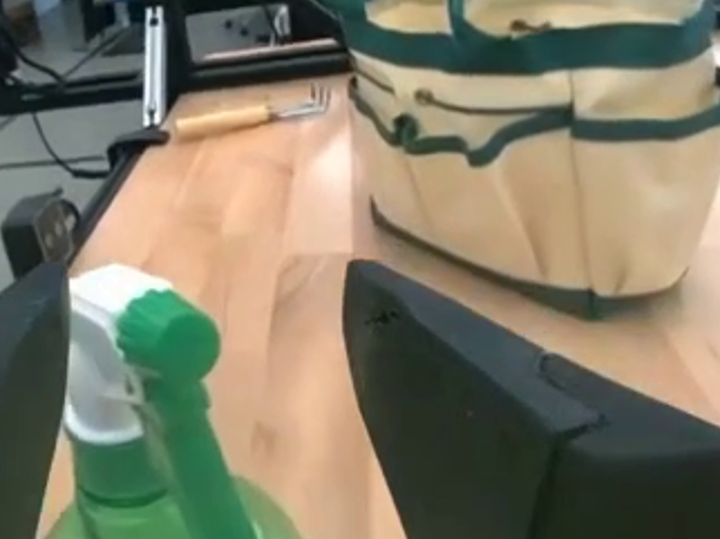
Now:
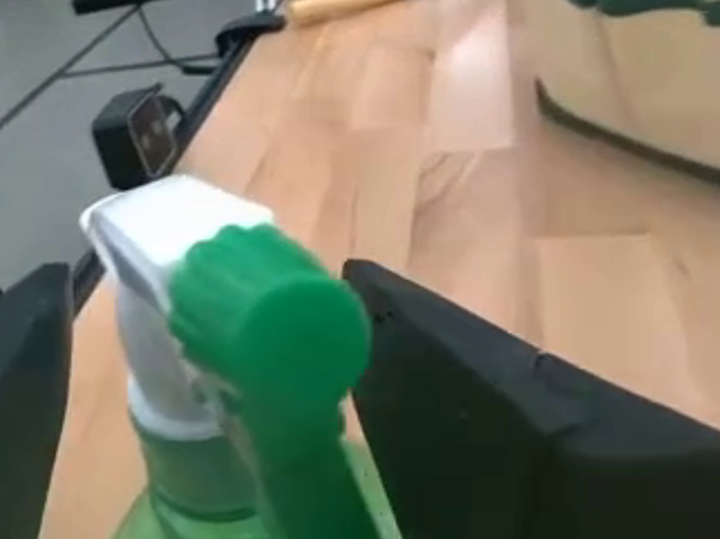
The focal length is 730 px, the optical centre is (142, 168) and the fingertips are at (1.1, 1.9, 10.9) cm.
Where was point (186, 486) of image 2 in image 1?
[110, 480]
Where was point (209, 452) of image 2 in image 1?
[130, 451]
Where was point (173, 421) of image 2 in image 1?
[109, 429]
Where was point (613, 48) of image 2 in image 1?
[415, 178]
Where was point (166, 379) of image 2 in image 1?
[108, 395]
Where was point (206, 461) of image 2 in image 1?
[128, 458]
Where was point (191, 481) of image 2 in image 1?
[114, 476]
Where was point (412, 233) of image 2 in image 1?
[272, 321]
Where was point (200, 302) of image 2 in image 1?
[135, 328]
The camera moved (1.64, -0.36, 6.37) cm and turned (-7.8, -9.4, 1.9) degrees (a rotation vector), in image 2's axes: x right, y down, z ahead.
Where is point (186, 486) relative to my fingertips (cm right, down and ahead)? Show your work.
Match in image 1: (110, 480)
Lens distortion: small
With the camera's turn undone = (110, 480) rotated by (7.8, 9.4, -1.9) degrees = (237, 369)
Parallax in y = 369 - 486 = -117 px
Pixels from centre = 369 - 168 = 201 px
Depth = (focal length * move down - pixels from centre * move ahead) / parallax = (730 * (-0.36) - 201 * 6.37) / (-117) = (-262.8 - 1280.37) / (-117) = -1543.17 / (-117) = 13.2 cm
Right of the camera = (x - centre x) * depth / focal length = (186 - 142) * 13.2 / 730 = 0.8 cm
Down from the camera = (y - centre y) * depth / focal length = (486 - 168) * 13.2 / 730 = 5.8 cm
Offset = (right, down, depth) - fingertips = (0.8, 5.8, 13.2) - (1.1, 1.9, 10.9) = (-0.3, 3.9, 2.3) cm
Between the fingers? no
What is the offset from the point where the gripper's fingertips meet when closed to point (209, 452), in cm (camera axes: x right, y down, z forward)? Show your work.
Match in image 1: (130, 451)
Lens distortion: small
With the camera's turn undone = (130, 451) rotated by (7.8, 9.4, -1.9) degrees = (256, 342)
Parallax in y = 342 - 452 = -110 px
Pixels from centre = 342 - 168 = 174 px
Depth = (focal length * move down - pixels from centre * move ahead) / parallax = (730 * (-0.36) - 174 * 6.37) / (-110) = (-262.8 - 1108.38) / (-110) = -1371.18 / (-110) = 12.5 cm
Right of the camera = (x - centre x) * depth / focal length = (209 - 142) * 12.5 / 730 = 1.1 cm
Down from the camera = (y - centre y) * depth / focal length = (452 - 168) * 12.5 / 730 = 4.9 cm
Offset = (right, down, depth) - fingertips = (1.1, 4.9, 12.5) - (1.1, 1.9, 10.9) = (0.0, 3.0, 1.6) cm
Between the fingers? no
